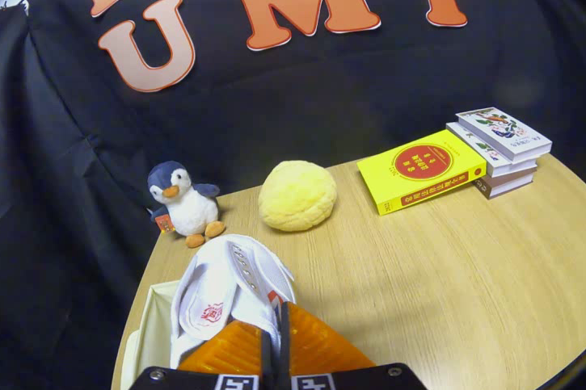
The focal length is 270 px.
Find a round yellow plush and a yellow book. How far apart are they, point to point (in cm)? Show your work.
Round yellow plush: pixel (300, 188), depth ≈ 49.6 cm
Yellow book: pixel (429, 166), depth ≈ 50.0 cm
Offset in the image plane ≈ 29.2 cm
Depth offset = 50.0 - 49.6 = 0.4 cm
Distance = √(offset in the image plane² + depth offset²) = √(29.2² + 0.4²) = 29.2 cm
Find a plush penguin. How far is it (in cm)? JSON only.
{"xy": [185, 199], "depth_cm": 56.9}
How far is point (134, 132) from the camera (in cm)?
76.2
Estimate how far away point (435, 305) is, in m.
0.32
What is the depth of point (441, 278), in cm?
35.2
